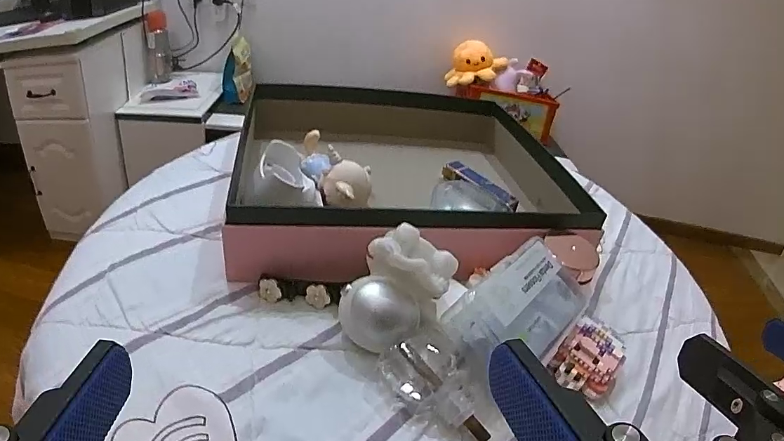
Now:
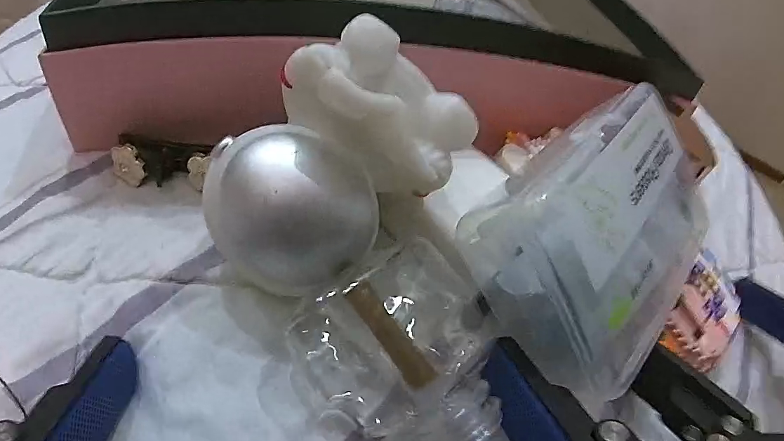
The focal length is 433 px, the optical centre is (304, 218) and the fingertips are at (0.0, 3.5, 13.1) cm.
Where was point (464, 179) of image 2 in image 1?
[452, 290]
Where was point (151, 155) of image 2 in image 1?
[286, 286]
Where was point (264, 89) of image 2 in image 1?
[345, 251]
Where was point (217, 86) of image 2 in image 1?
[320, 250]
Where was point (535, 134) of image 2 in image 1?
[488, 267]
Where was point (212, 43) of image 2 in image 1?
[321, 230]
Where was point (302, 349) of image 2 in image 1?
[384, 374]
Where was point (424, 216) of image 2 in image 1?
[431, 312]
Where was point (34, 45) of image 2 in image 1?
[172, 204]
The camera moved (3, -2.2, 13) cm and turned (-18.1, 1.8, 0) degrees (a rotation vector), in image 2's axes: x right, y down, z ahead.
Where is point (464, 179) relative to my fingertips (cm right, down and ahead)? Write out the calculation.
In image 1: (452, 290)
Lens distortion: too large to triangulate
Depth ≈ 13.0 cm
Right of the camera ≈ 5.1 cm
Down from the camera ≈ -1.2 cm
From the fingertips = (right, down, depth) − fingertips = (5.1, -1.2, 13.0) − (0.0, 3.5, 13.1) = (5.1, -4.7, -0.1) cm
Is that point where the fingertips would close? no
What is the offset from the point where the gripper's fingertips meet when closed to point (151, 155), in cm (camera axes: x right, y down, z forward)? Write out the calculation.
In image 1: (286, 286)
Lens distortion: small
With the camera's turn undone = (286, 286) rotated by (18.1, -1.8, 0) degrees = (272, 148)
Disparity in x = 272 − 151 = 121 px
Pixels from centre = 272 − 304 = -32 px
Depth = (focal length × move right − pixels from centre × move ahead) ÷ disparity = (433 × 3 − (-32) × 13) ÷ 121 = (1299 − (-416)) ÷ 121 = 1715 ÷ 121 = 14.2 cm
Right of the camera ≈ -5.3 cm
Down from the camera ≈ -2.2 cm
From the fingertips = (right, down, depth) − fingertips = (-5.3, -2.2, 14.2) − (0.0, 3.5, 13.1) = (-5.3, -5.7, 1.1) cm
Is that point where the fingertips would close? no
